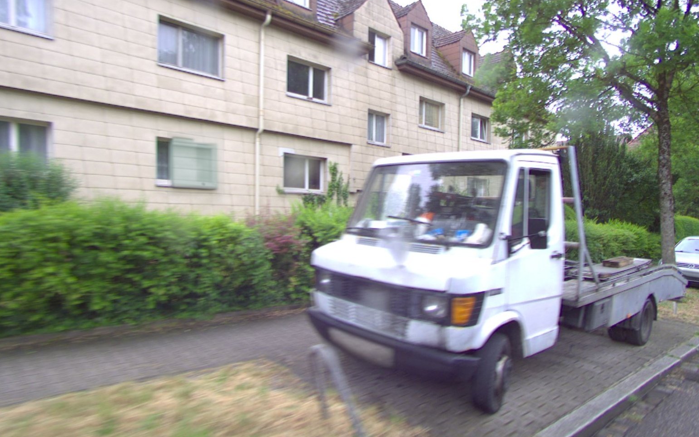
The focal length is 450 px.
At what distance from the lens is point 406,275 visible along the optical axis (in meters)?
3.49

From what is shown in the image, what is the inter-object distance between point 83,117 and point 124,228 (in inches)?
221

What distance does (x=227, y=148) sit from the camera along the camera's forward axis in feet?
38.0

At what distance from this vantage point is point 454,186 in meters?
5.15

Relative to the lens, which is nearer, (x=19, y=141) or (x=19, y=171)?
(x=19, y=171)

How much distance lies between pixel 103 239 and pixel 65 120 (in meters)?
5.56

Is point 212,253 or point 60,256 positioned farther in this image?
point 212,253

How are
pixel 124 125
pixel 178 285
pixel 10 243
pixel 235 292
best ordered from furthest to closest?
pixel 124 125
pixel 235 292
pixel 178 285
pixel 10 243

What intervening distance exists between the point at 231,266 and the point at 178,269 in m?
0.87

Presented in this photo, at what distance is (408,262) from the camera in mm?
3480

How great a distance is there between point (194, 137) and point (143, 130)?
3.96 feet

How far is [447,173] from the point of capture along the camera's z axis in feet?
17.5

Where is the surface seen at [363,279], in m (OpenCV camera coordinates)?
(0.12, 0.50, 3.84)

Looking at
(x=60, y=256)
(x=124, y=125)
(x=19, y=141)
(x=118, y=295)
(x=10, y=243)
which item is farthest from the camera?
(x=124, y=125)

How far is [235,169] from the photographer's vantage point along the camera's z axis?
11.7m

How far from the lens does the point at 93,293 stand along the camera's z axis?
4831 millimetres

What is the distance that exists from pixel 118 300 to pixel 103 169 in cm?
548

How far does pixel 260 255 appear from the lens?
605 centimetres

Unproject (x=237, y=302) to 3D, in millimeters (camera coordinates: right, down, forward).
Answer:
(-1572, 1134, 6229)

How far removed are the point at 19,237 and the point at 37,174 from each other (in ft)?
12.0

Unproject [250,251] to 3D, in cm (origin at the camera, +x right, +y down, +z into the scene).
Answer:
(-137, 44, 614)

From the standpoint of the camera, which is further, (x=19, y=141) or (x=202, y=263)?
(x=19, y=141)

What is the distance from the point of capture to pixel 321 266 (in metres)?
4.33
